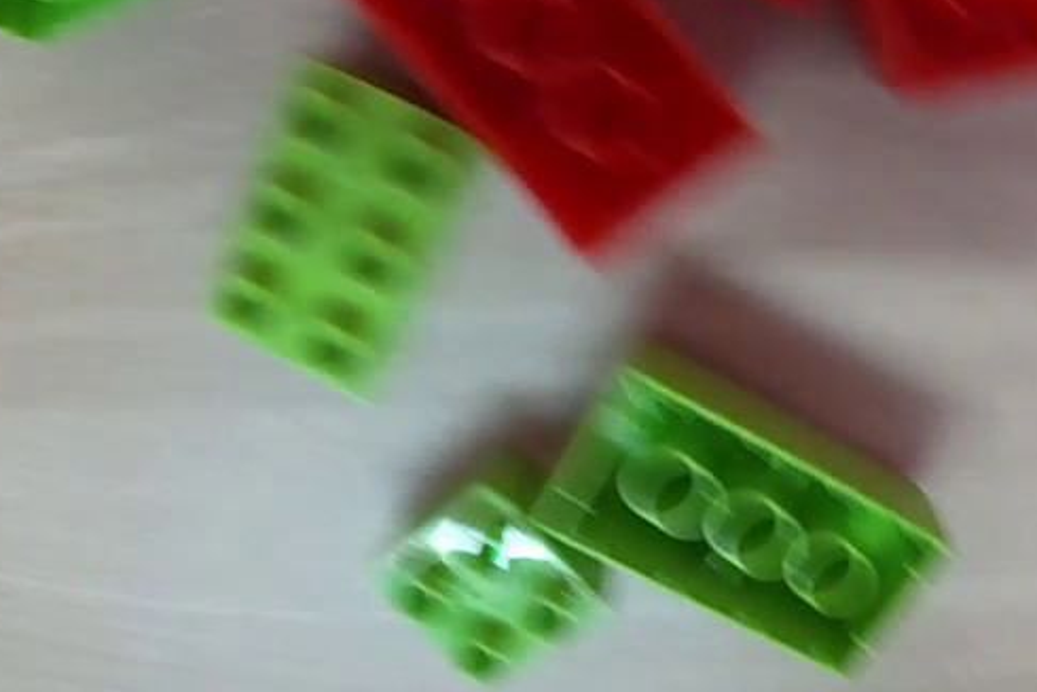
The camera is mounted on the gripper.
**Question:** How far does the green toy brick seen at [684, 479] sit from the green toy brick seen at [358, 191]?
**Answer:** That's roughly 6.6 cm.

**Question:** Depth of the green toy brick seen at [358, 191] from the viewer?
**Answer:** Somewhere near 13.0 cm.

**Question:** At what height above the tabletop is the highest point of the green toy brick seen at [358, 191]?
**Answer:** Its top is 2.2 cm up.

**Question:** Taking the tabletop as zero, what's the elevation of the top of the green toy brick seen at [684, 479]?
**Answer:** Its top is 2.3 cm up.

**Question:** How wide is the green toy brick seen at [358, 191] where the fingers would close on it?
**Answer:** About 3.0 cm, judging by the image.

